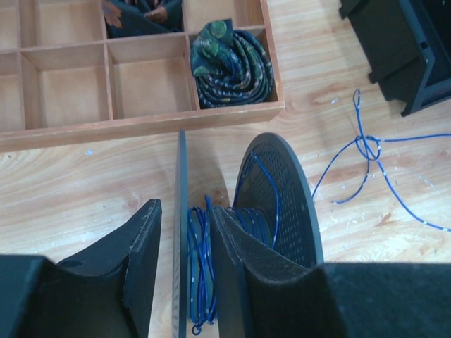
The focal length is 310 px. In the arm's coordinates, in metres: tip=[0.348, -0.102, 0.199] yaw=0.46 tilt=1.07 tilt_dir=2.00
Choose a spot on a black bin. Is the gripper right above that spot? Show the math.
Black bin: pixel (418, 34)
Where the gripper would land: (179, 221)
Error right in the picture ≈ 0.226 m
Error up in the picture ≈ 0.178 m
Picture right, in the arm's axes = (cos(yaw), sin(yaw)) = (cos(0.46), sin(0.46)) = (0.896, 0.444)
Picture up, in the arm's axes = (-sin(yaw), cos(yaw)) = (-0.444, 0.896)
Move = error right × picture right + error up × picture up = 0.226 × (0.896, 0.444) + 0.178 × (-0.444, 0.896) = (0.123, 0.260) m
New position = tip + move = (0.348, -0.102) + (0.123, 0.260) = (0.471, 0.158) m
Length of the move = √(0.123² + 0.260²) = 0.288 m
Lined up (within 0.02 m)? 0.288 ≥ 0.02, so no
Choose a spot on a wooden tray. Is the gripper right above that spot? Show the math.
Wooden tray: pixel (36, 84)
Where the gripper would land: (179, 221)
Error right in the picture ≈ -0.160 m
Error up in the picture ≈ 0.144 m
Picture right, in the arm's axes = (cos(yaw), sin(yaw)) = (cos(0.46), sin(0.46)) = (0.896, 0.444)
Picture up, in the arm's axes = (-sin(yaw), cos(yaw)) = (-0.444, 0.896)
Move = error right × picture right + error up × picture up = -0.160 × (0.896, 0.444) + 0.144 × (-0.444, 0.896) = (-0.207, 0.058) m
New position = tip + move = (0.348, -0.102) + (-0.207, 0.058) = (0.141, -0.044) m
Length of the move = √((-0.207)² + 0.058²) = 0.215 m
Lined up (within 0.02 m)? 0.215 ≥ 0.02, so no
